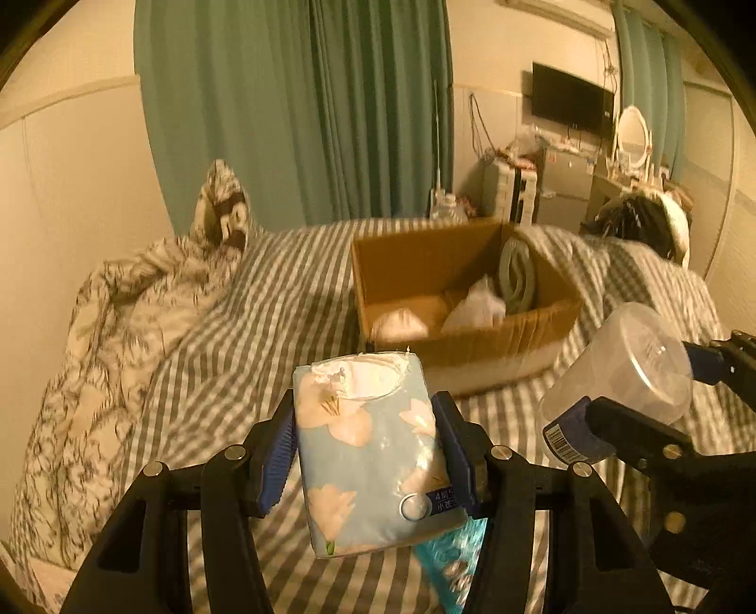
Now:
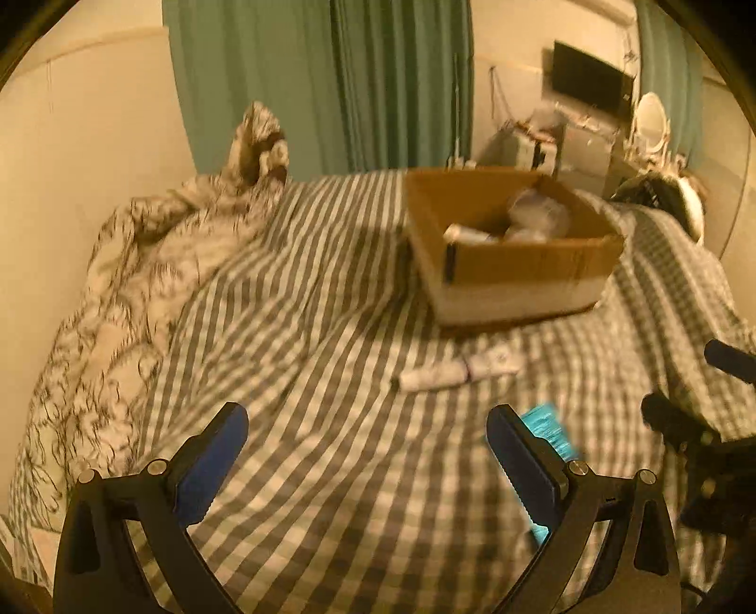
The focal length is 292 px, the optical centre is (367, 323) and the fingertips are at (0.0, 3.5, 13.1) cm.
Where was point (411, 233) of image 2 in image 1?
[360, 302]
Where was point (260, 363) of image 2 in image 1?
[213, 436]
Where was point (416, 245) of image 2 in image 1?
[362, 318]
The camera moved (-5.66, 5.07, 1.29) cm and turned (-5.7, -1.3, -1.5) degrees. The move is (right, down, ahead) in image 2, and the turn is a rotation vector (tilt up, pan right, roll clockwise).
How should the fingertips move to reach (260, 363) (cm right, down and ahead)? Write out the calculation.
In image 1: (213, 436)
Lens distortion: too large to triangulate
Estimated depth: about 25.9 cm
Right of the camera: about -10.0 cm
Down from the camera: about 3.7 cm
Offset = (right, down, depth) - fingertips = (-10.0, 3.7, 25.9) - (0.0, 3.5, 13.1) = (-10.0, 0.2, 12.8) cm
Between the fingers? no
